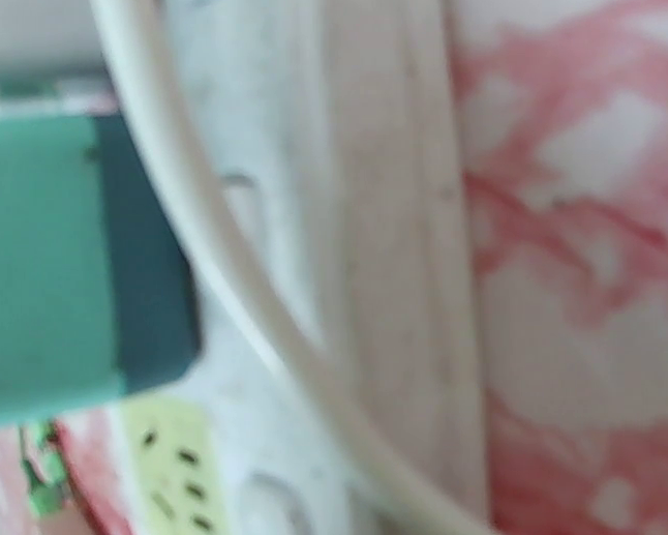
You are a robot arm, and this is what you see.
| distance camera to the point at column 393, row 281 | 8.4 cm |
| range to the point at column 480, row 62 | 9.4 cm |
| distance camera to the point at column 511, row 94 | 9.1 cm |
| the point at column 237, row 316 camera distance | 7.3 cm |
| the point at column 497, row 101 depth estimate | 9.3 cm |
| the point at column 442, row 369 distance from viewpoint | 9.2 cm |
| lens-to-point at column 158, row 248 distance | 9.2 cm |
